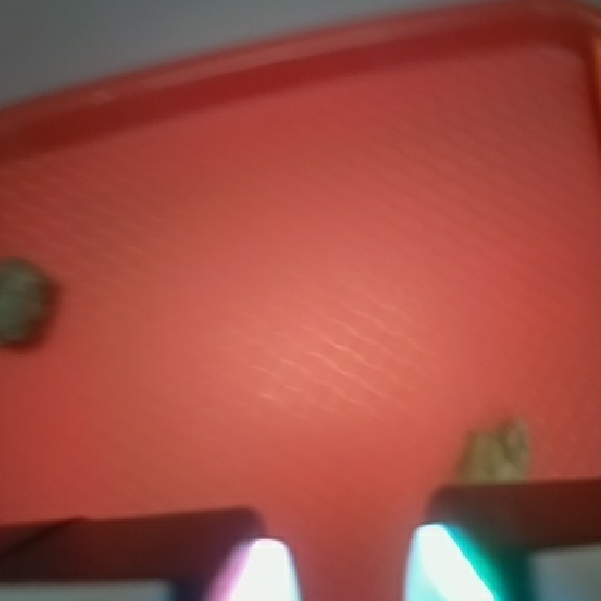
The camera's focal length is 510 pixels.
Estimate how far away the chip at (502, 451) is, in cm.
22.0
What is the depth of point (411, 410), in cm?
21.4
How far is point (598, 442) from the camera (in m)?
0.216
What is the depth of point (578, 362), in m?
0.220
